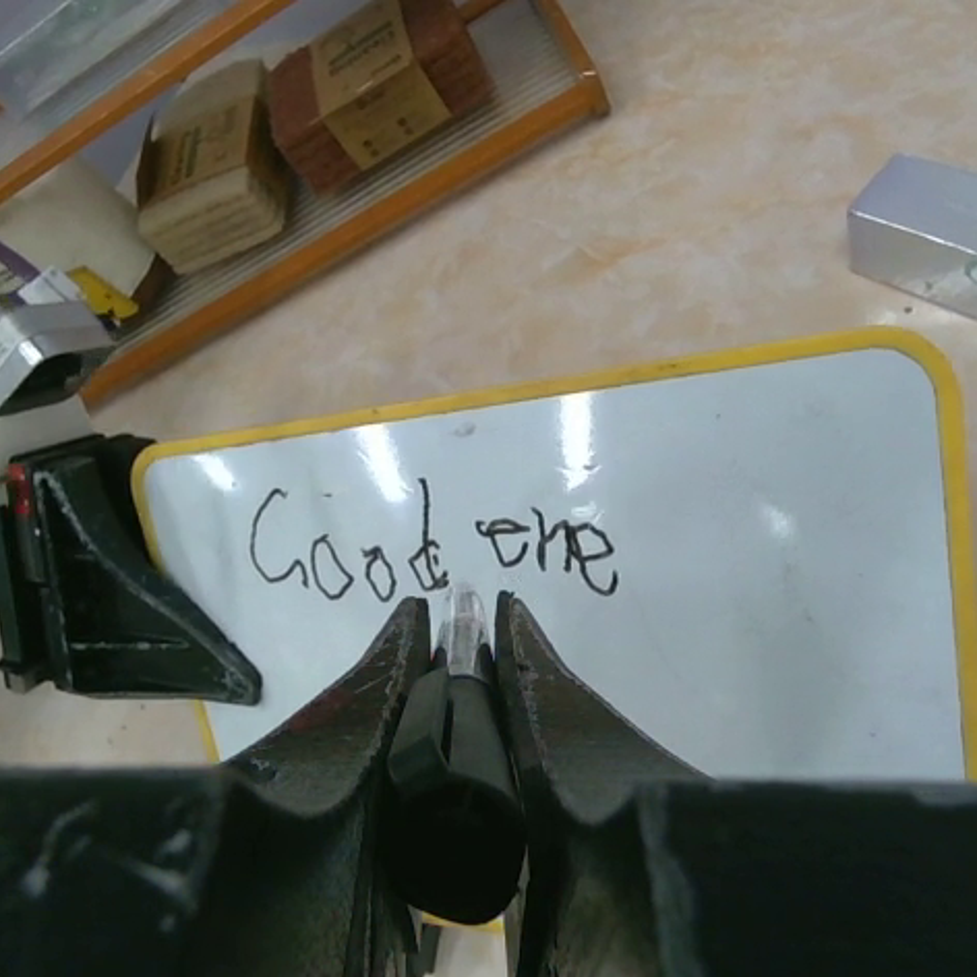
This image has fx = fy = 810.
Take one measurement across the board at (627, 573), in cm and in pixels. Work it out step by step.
True size ≈ 27.3 cm
Edge pixels: (200, 603), (970, 549)
Size in the image = √((970 - 200)² + (603 - 549)²) = 772 px
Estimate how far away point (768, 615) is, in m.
0.24
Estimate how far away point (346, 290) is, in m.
0.57
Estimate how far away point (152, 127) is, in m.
0.64
